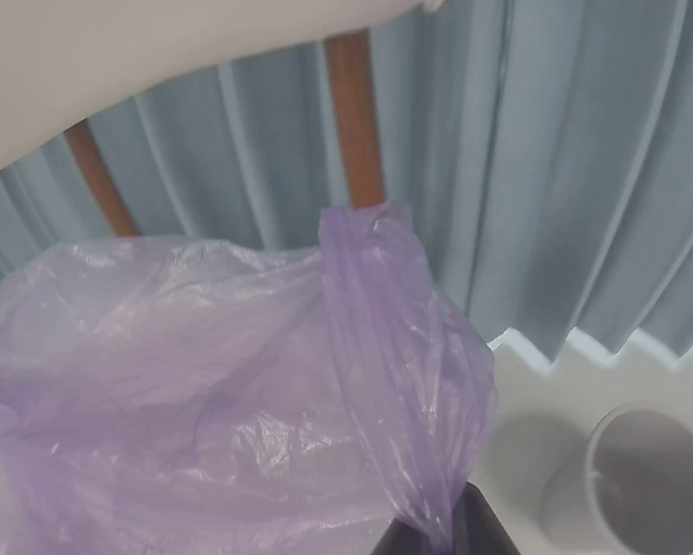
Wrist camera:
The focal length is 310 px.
i need the depth for the point at (534, 336)
(Unit: centimetres) Tell me briefly.

Roughly 59.8 cm from the viewpoint.

Say how far the point at (634, 478) is from the point at (563, 273). (Unit: centimetres) Answer in a sentence.

They're about 40.4 cm apart.

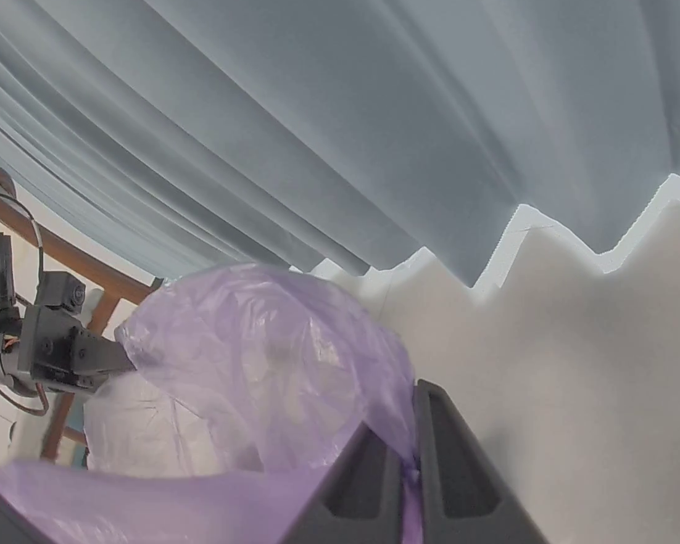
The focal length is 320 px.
i need the depth for the point at (435, 80)
(Unit: centimetres) Tell me briefly.

Roughly 26.0 cm from the viewpoint.

Say how far the point at (571, 387) is from the point at (547, 429). (Unit: centimetres) Answer in a sentence.

They're about 5.2 cm apart.

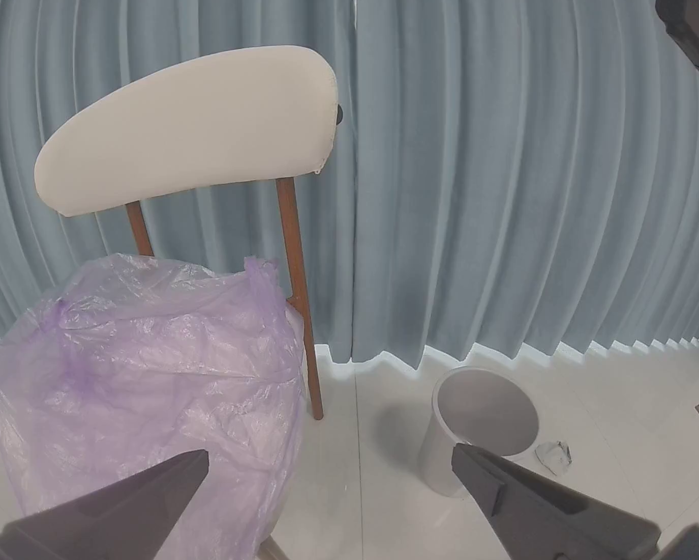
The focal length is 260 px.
i need the depth for the point at (191, 215)
(Unit: centimetres) Tell me briefly.

Roughly 65.6 cm from the viewpoint.

Say how far the point at (240, 162) is from the point at (315, 265). (Unit: centimetres) Answer in a sentence.

They're about 44.7 cm apart.

